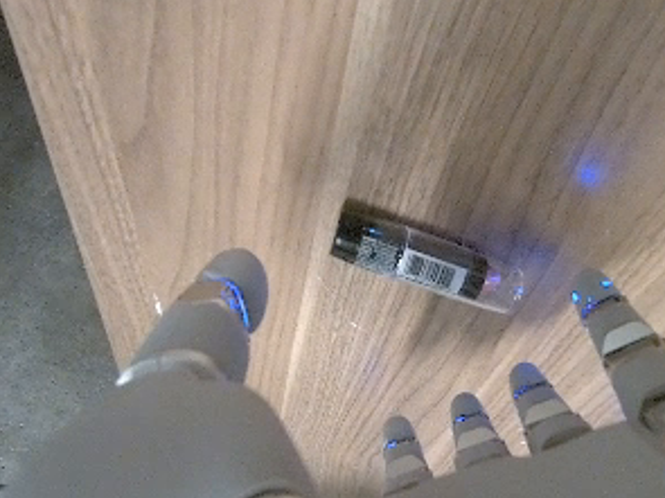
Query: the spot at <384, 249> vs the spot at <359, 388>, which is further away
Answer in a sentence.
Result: The more distant is the spot at <359, 388>.
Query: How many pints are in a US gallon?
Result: 8 pints
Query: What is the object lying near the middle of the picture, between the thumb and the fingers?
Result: A small labelled tube, perhaps a lipstick or lip balm
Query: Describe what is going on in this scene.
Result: A robot hand is held over a wood-grain surface, with its thumb on the left and four fingers on the right and along the bottom. A small tube with a barcode label lies on the surface between them. Blue light glints off the fingers, and a grey floor shows past the edge on the left.
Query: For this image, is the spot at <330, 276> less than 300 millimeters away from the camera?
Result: yes
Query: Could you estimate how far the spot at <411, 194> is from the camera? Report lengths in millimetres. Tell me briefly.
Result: 190 millimeters.
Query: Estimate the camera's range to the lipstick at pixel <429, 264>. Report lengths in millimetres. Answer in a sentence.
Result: It's about 187 millimeters away.
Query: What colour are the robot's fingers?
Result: The robot's fingers are grey, with blue light glinting on them.
